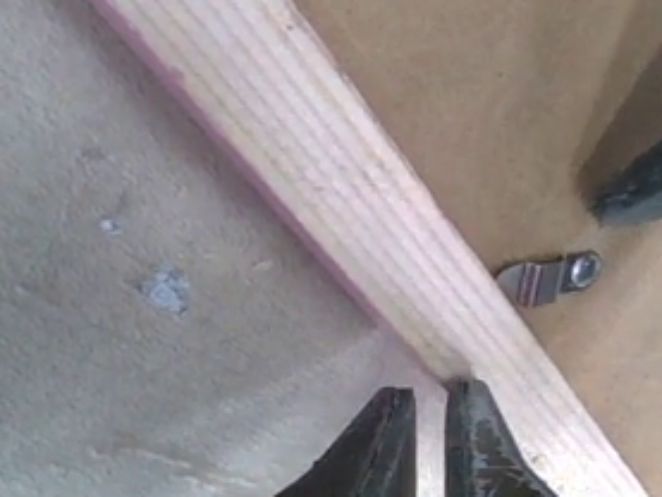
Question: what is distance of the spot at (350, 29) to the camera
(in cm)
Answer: 13.3

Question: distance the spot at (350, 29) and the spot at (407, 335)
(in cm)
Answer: 4.2

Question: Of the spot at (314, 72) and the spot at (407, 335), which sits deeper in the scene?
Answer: spot at (407, 335)

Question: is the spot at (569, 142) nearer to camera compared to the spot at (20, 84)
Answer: no

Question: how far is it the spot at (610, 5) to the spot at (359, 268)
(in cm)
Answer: 5.7

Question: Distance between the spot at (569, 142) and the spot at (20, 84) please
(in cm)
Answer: 7.9

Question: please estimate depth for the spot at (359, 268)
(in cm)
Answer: 13.1

